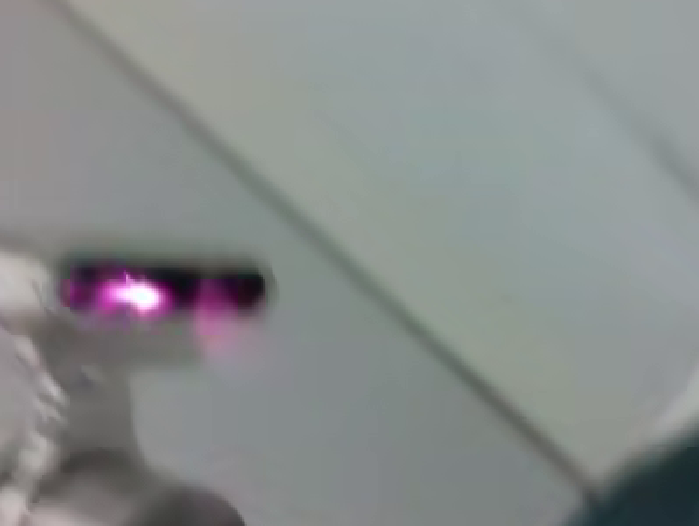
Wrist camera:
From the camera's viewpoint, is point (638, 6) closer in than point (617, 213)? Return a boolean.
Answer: true
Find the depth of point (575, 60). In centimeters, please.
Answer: 58 centimetres
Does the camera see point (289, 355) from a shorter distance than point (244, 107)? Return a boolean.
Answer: false
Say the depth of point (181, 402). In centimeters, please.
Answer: 129 centimetres
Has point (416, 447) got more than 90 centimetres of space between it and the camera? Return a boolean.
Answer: true
